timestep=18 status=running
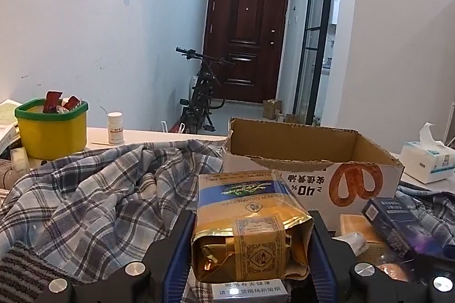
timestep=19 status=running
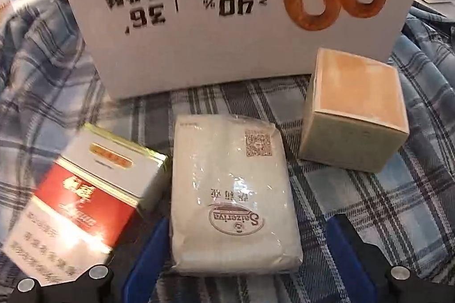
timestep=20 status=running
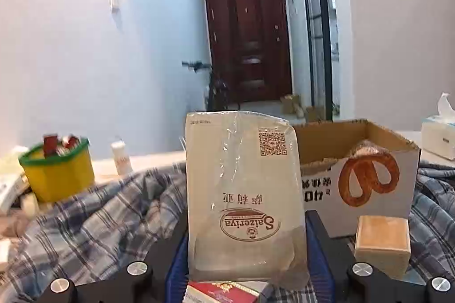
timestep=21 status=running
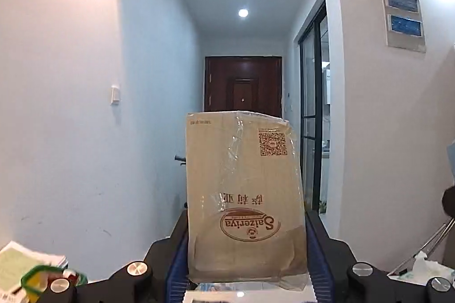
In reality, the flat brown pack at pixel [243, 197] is 4.7 cm wide.
